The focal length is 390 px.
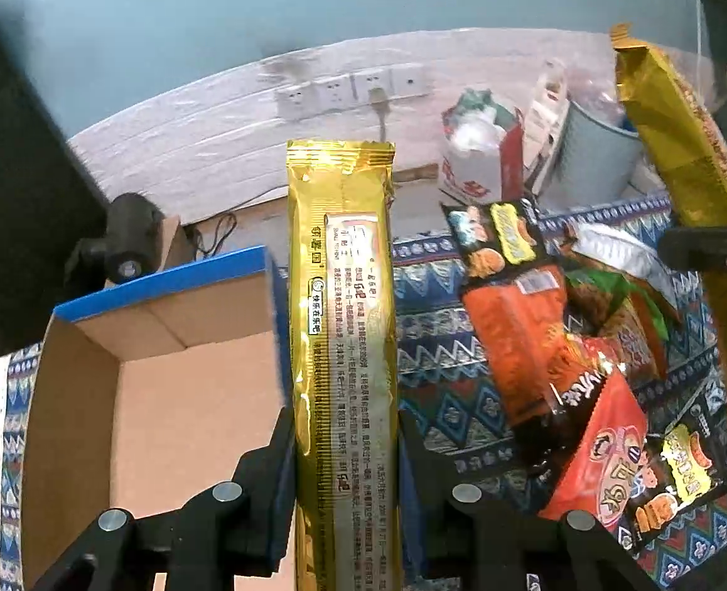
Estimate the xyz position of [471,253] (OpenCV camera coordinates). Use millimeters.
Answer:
(100, -40, 349)

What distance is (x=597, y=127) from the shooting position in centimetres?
69.7

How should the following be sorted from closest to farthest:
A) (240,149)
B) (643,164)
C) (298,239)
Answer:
1. (298,239)
2. (240,149)
3. (643,164)

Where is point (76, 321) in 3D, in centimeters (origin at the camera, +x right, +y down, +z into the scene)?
(-26.8, 2.1, 28.9)

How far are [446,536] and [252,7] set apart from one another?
82.4cm

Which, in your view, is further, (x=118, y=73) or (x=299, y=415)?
(x=118, y=73)

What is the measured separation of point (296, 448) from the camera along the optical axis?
0.101 metres

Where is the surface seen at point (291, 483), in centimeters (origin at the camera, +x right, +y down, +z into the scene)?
(-1.8, 4.9, 9.0)

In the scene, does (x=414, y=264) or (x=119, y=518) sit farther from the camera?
(x=414, y=264)

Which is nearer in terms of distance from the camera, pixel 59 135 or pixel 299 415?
pixel 299 415

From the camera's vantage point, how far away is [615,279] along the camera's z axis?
0.956 feet

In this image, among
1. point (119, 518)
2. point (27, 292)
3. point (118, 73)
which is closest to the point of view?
point (119, 518)

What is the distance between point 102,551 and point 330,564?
62 millimetres

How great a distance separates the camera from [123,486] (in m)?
0.279

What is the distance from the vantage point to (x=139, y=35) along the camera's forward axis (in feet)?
1.766

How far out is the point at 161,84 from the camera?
0.643m

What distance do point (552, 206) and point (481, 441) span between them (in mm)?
830

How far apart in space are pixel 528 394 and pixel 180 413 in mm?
304

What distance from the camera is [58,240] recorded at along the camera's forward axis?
619 millimetres

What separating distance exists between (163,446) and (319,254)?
29.2 cm

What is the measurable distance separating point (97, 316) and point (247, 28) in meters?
0.634

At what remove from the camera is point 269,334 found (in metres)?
0.357

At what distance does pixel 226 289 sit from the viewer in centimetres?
29.8
